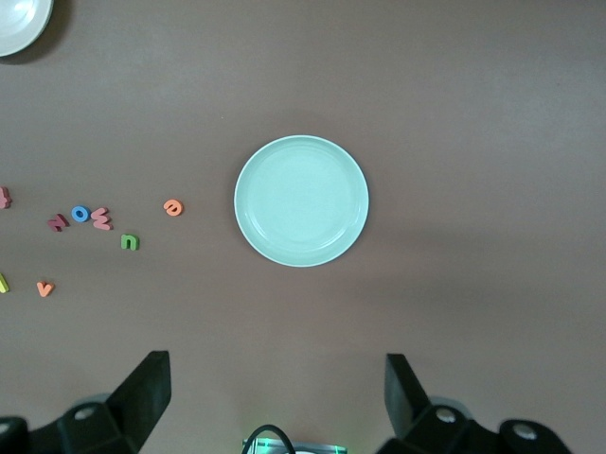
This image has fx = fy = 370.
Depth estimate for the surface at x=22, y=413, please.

I'd estimate 667 millimeters.

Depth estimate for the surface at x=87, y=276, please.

I'd estimate 601 millimeters.

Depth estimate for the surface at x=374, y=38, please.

I'd estimate 510 millimeters.

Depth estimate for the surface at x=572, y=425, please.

I'd estimate 666 millimeters.

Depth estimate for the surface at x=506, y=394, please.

I'd estimate 654 millimeters.

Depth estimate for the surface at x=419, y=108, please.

I'd estimate 533 millimeters.

